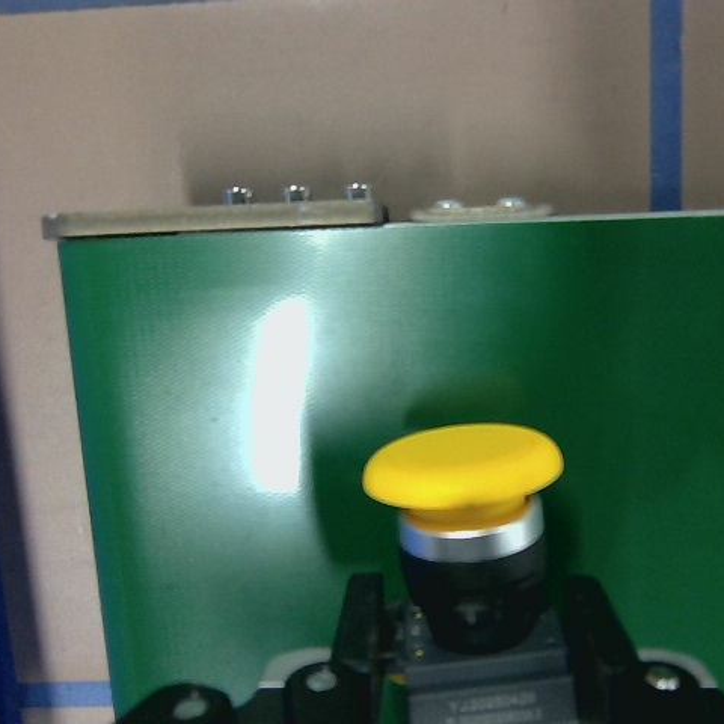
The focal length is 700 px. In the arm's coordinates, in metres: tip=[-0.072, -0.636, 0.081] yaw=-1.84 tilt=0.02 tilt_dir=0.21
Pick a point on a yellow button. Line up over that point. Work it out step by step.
Yellow button: pixel (460, 475)
Going straight down, the gripper lands at: (483, 615)
Offset right in the picture ≈ -0.005 m
Offset up in the picture ≈ 0.036 m
Picture right, in the arm's axes = (cos(yaw), sin(yaw)) = (cos(-1.84), sin(-1.84)) = (-0.266, -0.964)
Picture up, in the arm's axes = (-sin(yaw), cos(yaw)) = (0.964, -0.266)
Move = offset right · picture right + offset up · picture up = -0.005 · (-0.266, -0.964) + 0.036 · (0.964, -0.266) = (0.036, -0.005) m
Goal = tip + move = (-0.072, -0.636) + (0.036, -0.005) = (-0.036, -0.641) m
Distance to move = √(0.036² + (-0.005)²) = 0.036 m
Lined up before the move (within 0.02 m)? 0.036 ≥ 0.02, so no
